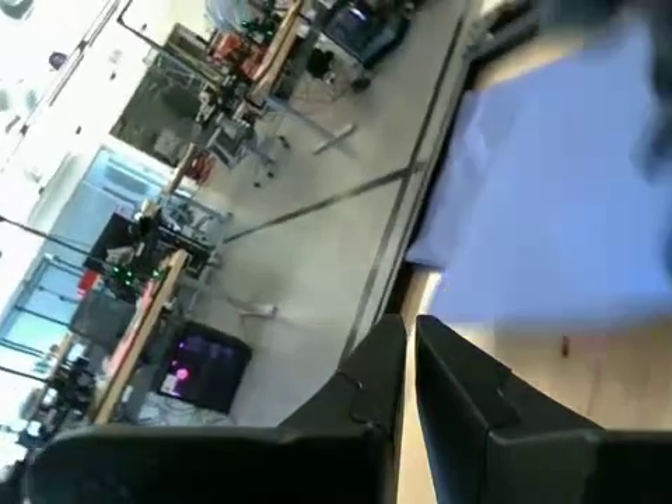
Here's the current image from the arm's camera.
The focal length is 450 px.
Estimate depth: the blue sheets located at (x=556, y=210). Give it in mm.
385 mm

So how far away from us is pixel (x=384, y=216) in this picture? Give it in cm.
259.9 cm

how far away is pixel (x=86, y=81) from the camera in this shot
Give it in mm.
4616 mm

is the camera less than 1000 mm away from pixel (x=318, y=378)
No

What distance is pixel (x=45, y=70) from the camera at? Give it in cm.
445.7 cm

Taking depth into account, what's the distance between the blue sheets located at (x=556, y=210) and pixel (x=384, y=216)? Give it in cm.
222.2 cm

